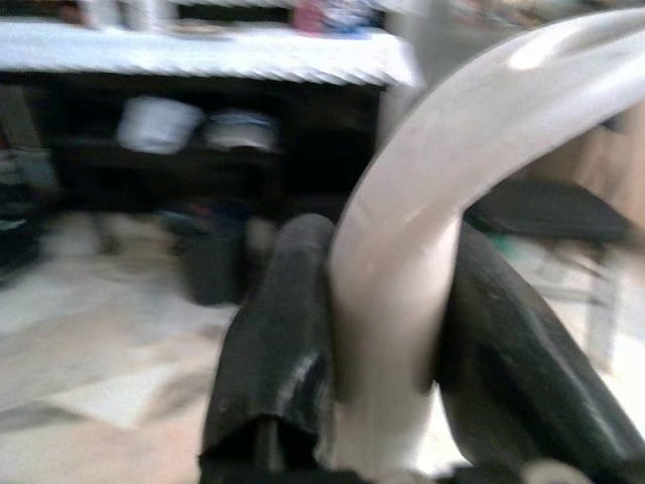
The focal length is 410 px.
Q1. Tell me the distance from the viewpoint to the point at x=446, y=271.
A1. ~62 mm.

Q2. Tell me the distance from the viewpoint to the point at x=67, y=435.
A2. ~897 mm.

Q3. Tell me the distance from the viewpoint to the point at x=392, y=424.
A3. ~77 mm.

